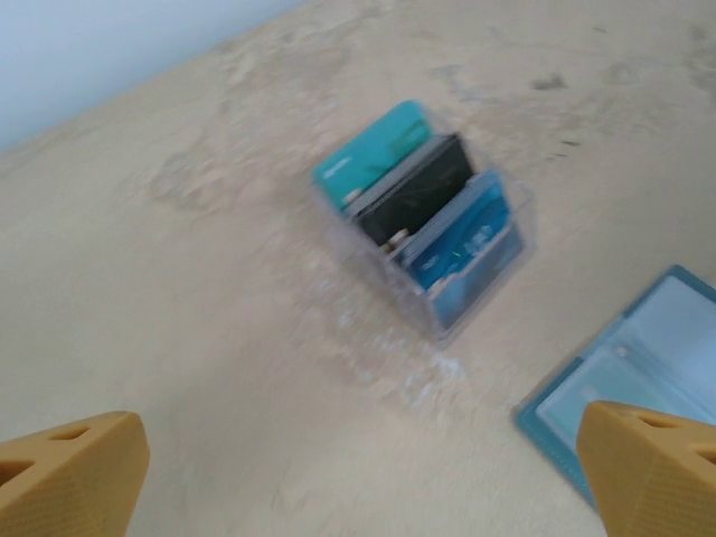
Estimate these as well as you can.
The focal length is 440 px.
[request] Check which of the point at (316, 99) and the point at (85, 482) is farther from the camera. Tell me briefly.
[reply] The point at (316, 99) is more distant.
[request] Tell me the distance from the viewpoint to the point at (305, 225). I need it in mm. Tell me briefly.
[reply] Maybe 330 mm.
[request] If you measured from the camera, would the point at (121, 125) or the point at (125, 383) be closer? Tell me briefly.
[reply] The point at (125, 383) is nearer.
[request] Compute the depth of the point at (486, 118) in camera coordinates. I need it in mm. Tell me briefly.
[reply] The depth is 375 mm.
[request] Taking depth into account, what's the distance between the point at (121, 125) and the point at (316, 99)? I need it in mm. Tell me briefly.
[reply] ~183 mm
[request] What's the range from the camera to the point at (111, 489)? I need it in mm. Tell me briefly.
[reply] The camera is 83 mm from the point at (111, 489).
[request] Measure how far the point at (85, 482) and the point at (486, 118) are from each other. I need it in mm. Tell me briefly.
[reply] roughly 378 mm
